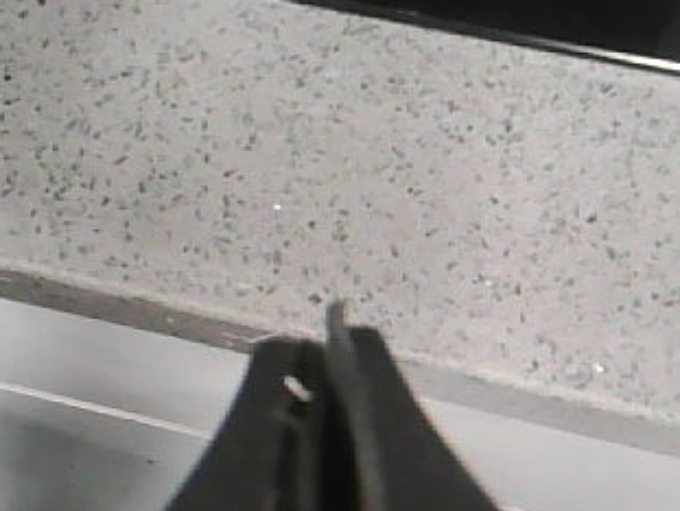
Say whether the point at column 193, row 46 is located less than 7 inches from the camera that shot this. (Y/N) N
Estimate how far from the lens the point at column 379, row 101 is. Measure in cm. Approx. 27.0 centimeters
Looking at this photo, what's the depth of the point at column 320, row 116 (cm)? Approx. 26.9 centimeters
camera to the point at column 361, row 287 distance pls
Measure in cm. Approx. 25.6 centimeters
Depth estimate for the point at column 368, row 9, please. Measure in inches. Approx. 10.8 inches
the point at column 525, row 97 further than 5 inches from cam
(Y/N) Y
